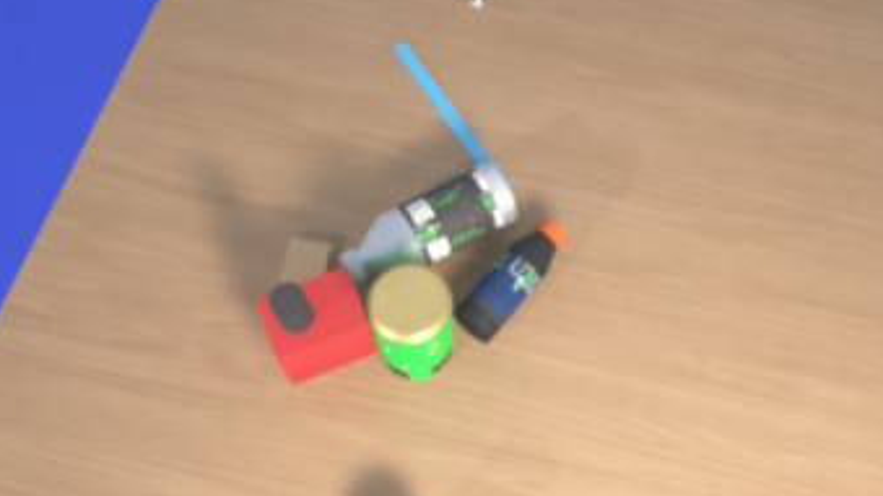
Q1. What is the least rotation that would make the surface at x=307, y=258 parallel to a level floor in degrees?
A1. 0

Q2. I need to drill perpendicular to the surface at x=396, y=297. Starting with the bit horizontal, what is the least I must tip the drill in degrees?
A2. 90

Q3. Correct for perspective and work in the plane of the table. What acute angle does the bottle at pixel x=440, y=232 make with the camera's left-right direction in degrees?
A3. 29

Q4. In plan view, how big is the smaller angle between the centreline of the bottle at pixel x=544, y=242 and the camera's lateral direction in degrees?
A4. 50

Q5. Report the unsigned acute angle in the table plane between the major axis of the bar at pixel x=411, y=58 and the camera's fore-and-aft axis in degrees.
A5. 29

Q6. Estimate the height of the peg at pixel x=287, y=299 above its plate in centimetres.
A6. 4.4

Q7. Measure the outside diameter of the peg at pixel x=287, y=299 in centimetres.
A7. 2.9

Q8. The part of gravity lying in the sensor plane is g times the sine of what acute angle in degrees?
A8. 23

